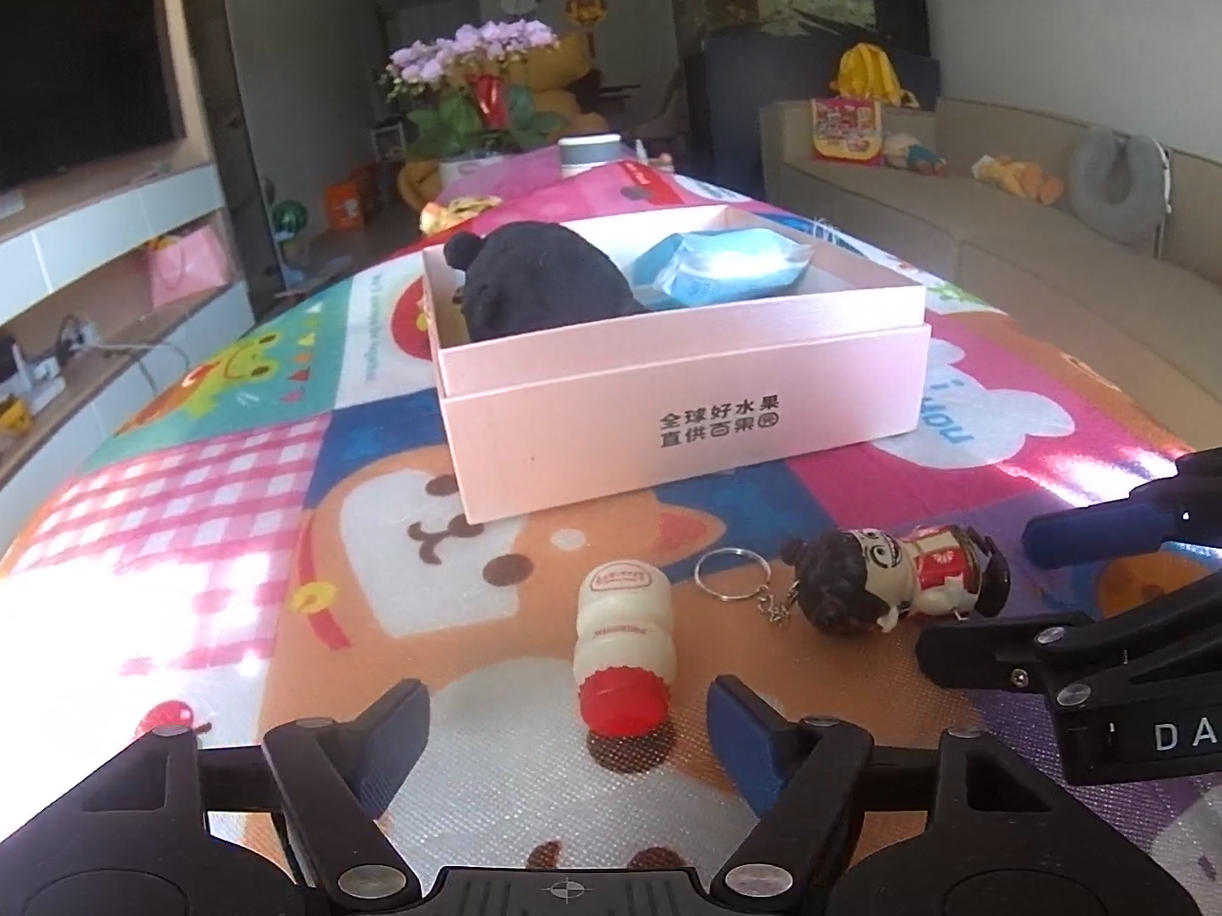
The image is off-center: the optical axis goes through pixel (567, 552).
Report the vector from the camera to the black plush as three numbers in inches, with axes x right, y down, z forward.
[-0.4, -3.9, 9.6]
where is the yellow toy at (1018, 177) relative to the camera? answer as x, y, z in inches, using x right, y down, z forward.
[46.5, -36.3, 47.8]
